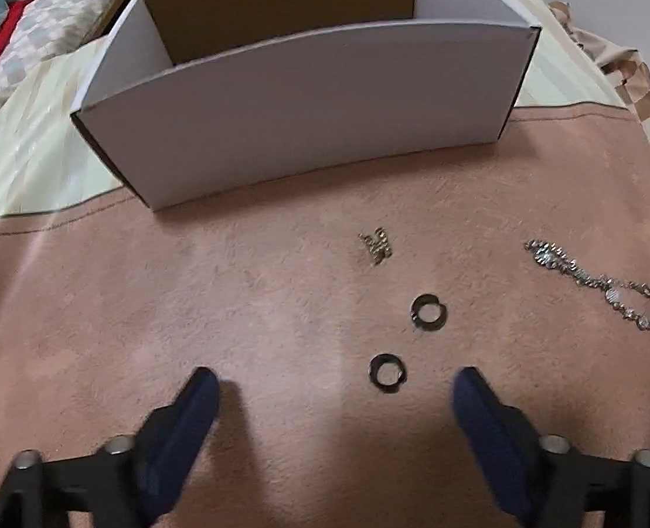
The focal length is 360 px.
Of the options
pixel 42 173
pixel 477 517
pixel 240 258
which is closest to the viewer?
pixel 477 517

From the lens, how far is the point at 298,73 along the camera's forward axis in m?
0.11

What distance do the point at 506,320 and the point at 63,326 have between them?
19.8 centimetres

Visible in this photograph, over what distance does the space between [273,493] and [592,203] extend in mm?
194

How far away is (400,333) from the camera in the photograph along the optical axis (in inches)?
5.02

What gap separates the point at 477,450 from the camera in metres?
0.09

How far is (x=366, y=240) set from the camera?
0.14 m

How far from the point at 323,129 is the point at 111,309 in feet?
0.40

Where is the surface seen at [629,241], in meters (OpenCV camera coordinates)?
(0.153, -0.013, 0.133)

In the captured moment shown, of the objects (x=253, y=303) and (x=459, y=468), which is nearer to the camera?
(x=459, y=468)

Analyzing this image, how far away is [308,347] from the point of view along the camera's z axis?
0.421 feet

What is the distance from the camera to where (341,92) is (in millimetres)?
122

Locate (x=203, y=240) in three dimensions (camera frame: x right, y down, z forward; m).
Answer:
(-0.053, -0.010, 0.151)

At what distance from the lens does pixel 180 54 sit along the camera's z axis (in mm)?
193

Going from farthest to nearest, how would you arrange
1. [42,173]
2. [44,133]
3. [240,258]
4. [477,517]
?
[44,133] → [42,173] → [240,258] → [477,517]

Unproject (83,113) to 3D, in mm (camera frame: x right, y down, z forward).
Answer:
(-87, -55, 100)

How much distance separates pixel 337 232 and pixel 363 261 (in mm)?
17

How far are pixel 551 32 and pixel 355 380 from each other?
1.010 feet

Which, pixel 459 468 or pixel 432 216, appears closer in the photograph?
pixel 459 468

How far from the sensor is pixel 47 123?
0.21m

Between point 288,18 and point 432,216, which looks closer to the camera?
point 432,216

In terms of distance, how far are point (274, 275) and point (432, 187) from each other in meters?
0.08

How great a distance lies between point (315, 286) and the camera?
13.8cm
